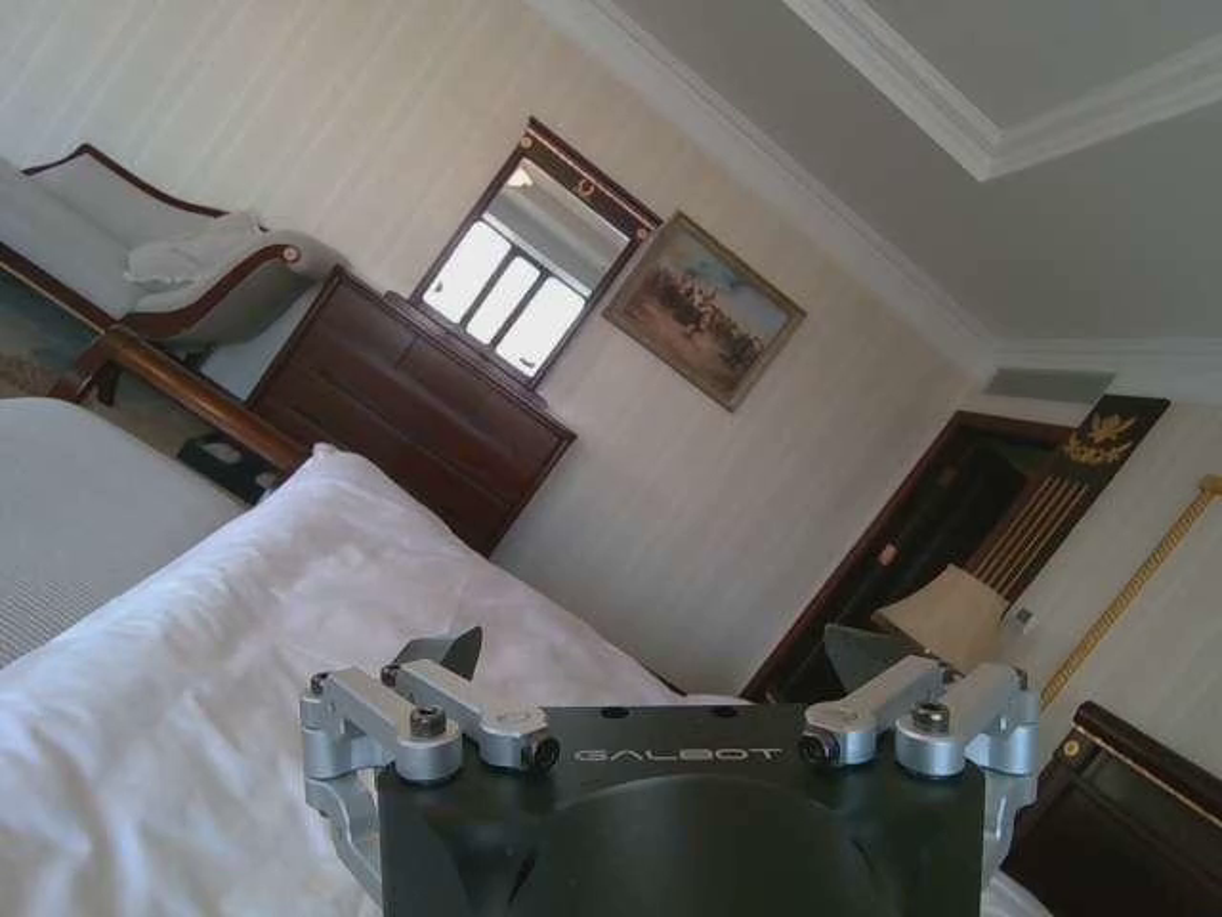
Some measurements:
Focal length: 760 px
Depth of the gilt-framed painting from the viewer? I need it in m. 3.52 m
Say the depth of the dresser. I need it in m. 2.94 m
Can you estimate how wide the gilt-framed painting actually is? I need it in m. 0.78 m
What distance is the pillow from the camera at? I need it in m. 2.70 m
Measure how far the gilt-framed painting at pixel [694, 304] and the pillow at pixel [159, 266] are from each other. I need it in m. 2.18 m
